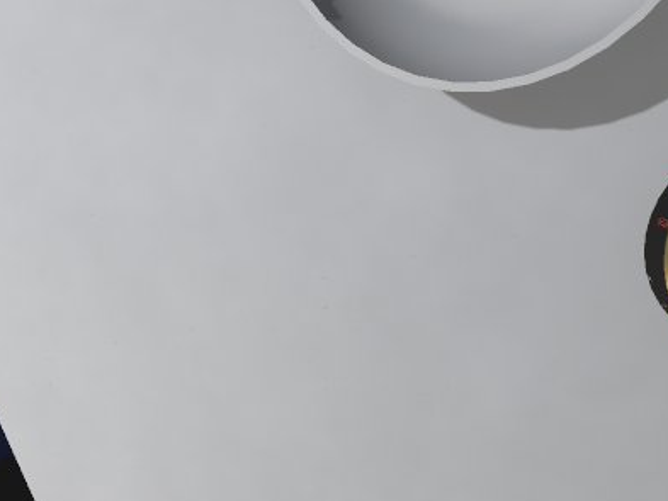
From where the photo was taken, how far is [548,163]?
218mm

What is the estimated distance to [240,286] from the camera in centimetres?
26.3

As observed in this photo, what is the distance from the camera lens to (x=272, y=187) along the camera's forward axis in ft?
0.826

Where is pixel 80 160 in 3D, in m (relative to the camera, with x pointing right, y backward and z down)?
(-0.117, -0.276, -0.041)

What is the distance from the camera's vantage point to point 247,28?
245 millimetres

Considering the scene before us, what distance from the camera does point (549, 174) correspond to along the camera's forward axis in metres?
0.218

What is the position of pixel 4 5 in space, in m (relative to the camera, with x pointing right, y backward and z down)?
(-0.147, -0.275, -0.109)

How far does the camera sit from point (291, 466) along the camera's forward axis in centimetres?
26.9

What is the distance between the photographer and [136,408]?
0.288 meters

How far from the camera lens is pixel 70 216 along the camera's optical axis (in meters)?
0.282

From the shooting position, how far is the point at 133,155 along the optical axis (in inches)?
10.56
